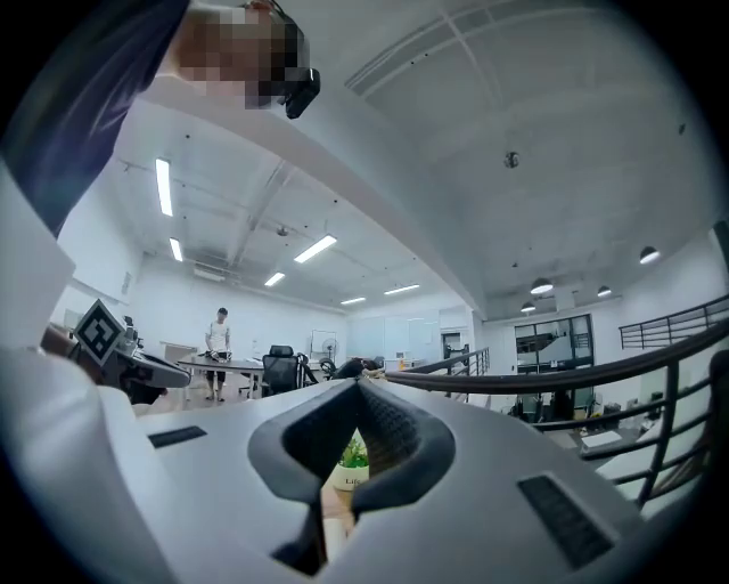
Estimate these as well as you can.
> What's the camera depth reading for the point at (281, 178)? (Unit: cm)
Approx. 209 cm
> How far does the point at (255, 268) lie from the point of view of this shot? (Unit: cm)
Approx. 504 cm
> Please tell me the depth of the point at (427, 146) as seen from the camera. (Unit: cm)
Approx. 175 cm
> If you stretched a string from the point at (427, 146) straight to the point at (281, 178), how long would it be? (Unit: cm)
Approx. 206 cm
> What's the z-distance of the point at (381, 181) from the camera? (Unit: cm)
Approx. 113 cm
